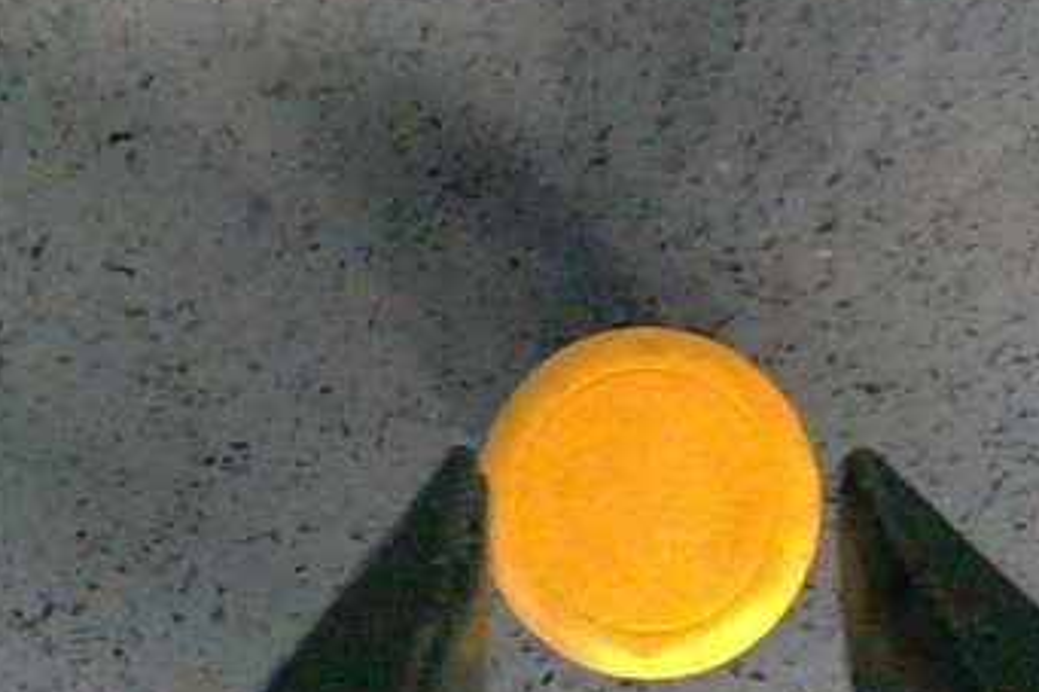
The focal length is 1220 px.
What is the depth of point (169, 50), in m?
0.216
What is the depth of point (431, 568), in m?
0.082
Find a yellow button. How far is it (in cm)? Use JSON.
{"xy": [647, 464], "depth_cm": 12.5}
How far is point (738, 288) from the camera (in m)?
0.202
